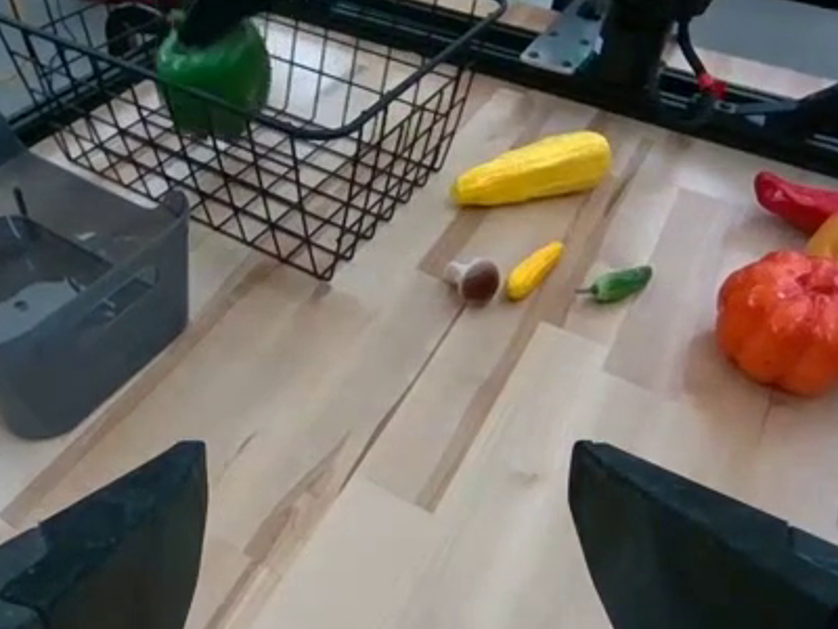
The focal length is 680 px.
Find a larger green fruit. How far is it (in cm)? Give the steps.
Location: (225, 70)
Endpoints: (164, 88), (268, 76)
Span in the image = √((268 − 164)² + (88 − 76)²) = 105 px
Actual span ≈ 7.1 cm
Depth = focal length × actual span / span in the image = 680 × 7.1 / 105 = 46.0 cm
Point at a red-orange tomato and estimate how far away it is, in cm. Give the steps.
Location: (801, 326)
Endpoints: (786, 391), (815, 258)
Span in the image = √((815 − 786)² + (391 − 258)²) = 136 px
Actual span ≈ 7.5 cm
Depth = focal length × actual span / span in the image = 680 × 7.5 / 136 = 37.5 cm
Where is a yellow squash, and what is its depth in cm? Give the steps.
Location: (556, 166)
Endpoints: (457, 181), (610, 156)
Span in the image = √((610 − 457)² + (181 − 156)²) = 155 px
Actual span ≈ 11.4 cm
Depth = focal length × actual span / span in the image = 680 × 11.4 / 155 = 50.0 cm
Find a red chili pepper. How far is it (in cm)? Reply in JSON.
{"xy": [801, 204], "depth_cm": 46.7}
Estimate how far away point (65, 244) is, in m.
0.447
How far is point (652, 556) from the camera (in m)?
0.084
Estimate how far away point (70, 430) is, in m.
0.353
